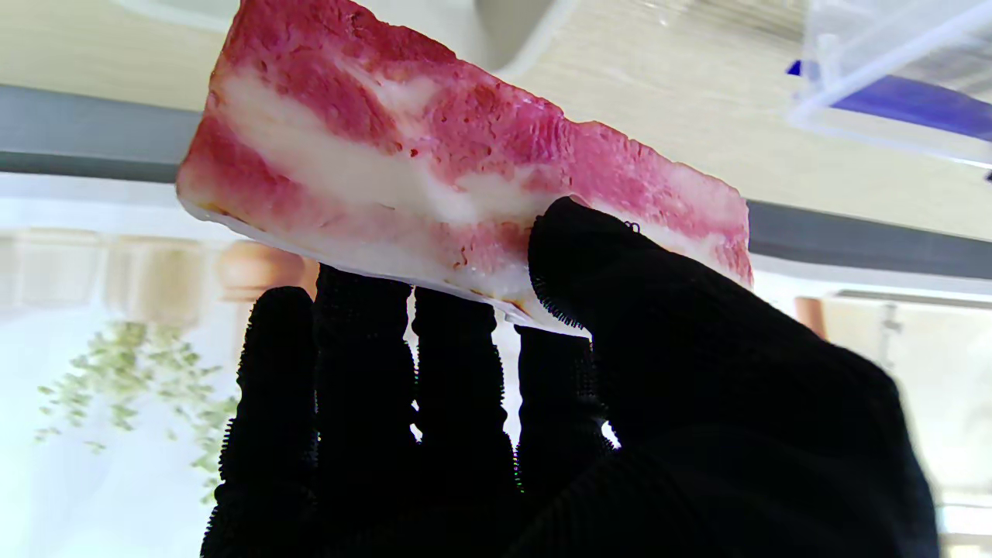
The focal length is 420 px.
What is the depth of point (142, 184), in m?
0.39
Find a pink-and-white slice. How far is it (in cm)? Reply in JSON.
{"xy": [403, 155], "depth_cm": 9.1}
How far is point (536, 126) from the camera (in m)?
0.10
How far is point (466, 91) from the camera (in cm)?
9.7
